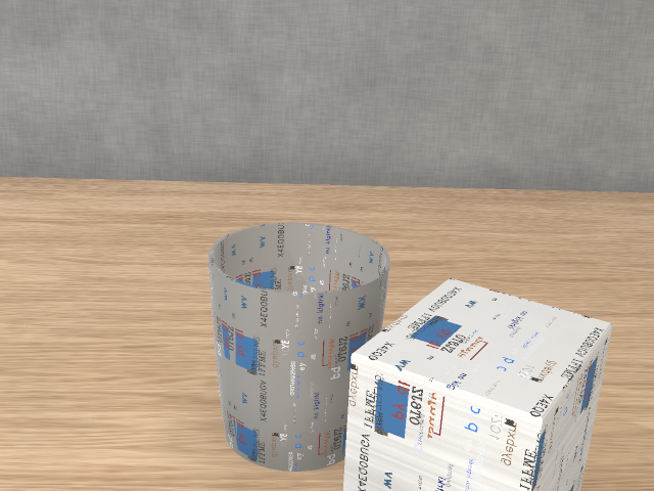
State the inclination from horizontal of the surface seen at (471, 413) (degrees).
90
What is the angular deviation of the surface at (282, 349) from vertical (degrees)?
3
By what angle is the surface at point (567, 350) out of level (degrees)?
0
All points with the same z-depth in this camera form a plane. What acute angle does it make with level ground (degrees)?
68
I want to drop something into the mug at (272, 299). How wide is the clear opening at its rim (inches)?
3.2
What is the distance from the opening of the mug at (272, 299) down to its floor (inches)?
3.5
